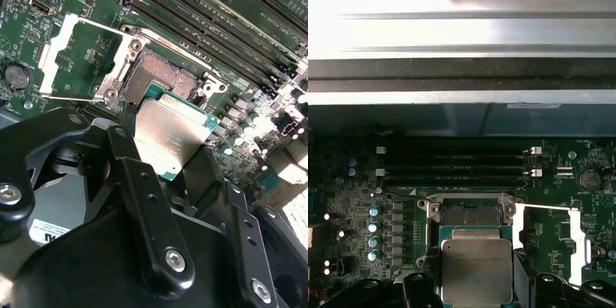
**Question:** Find the real distance, not the image one, between the cpu cover seen at x=108, y=76 and the surface at x=150, y=145. No need to be exact.
**Answer:** 9cm.

**Question:** Could you work out the distance between the surface at x=232, y=193 and the surface at x=0, y=230? No need to be exact.
**Answer:** 9cm.

**Question:** If I'm looking through this camera, how far away is the surface at x=275, y=207? No need to be exact.
**Answer:** 27cm.

